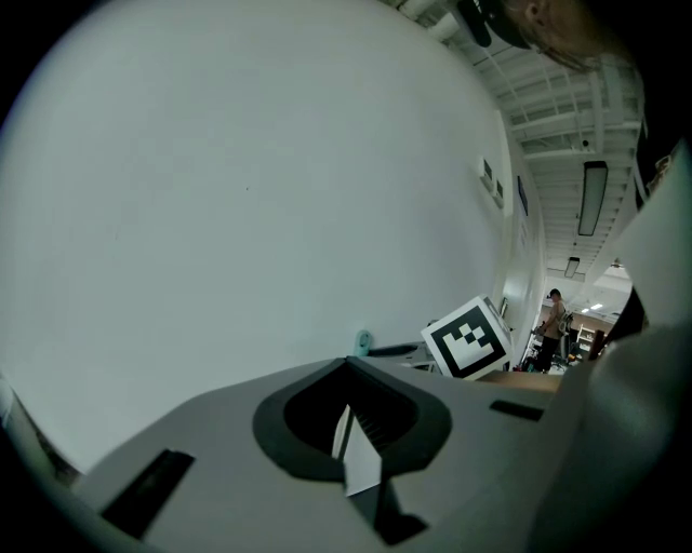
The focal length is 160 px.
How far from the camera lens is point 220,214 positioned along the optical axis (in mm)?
148

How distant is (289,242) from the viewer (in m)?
0.186

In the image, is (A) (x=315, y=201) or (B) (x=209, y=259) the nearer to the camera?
(B) (x=209, y=259)

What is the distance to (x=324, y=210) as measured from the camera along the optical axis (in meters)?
0.199

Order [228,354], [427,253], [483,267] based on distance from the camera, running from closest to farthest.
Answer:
1. [228,354]
2. [427,253]
3. [483,267]

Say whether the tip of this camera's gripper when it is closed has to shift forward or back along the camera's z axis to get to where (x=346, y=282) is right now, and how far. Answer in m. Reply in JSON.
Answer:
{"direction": "forward", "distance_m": 0.116}

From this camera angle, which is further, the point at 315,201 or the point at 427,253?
the point at 427,253

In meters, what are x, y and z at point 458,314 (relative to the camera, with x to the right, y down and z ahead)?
(0.104, 0.036, 0.133)

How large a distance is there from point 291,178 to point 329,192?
5.1 centimetres

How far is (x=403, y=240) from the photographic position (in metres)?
0.263

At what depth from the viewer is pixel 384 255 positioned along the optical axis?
0.814 feet

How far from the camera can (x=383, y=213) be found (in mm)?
238

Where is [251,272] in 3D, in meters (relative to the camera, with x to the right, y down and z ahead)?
(-0.110, -0.004, 0.171)

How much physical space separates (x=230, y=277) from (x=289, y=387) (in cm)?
15.4

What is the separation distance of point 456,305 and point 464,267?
10.1 cm

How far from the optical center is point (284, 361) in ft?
0.657

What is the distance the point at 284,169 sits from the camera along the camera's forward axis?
170mm

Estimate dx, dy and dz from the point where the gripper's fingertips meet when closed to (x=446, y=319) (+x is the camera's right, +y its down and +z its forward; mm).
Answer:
(85, -13, 28)

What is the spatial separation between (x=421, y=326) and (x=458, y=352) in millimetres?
203

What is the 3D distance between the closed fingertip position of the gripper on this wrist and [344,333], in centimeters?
12.9

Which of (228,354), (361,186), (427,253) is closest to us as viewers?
(228,354)

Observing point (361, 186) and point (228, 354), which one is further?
point (361, 186)

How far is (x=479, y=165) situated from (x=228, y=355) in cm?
76.8

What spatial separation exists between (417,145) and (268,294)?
0.371 m

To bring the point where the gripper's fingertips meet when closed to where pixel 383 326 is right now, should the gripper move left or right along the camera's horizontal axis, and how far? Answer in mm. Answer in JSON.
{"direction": "right", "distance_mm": 53}

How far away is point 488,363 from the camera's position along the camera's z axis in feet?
0.354

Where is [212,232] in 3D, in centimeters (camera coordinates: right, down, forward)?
(-14.9, -4.8, 14.7)
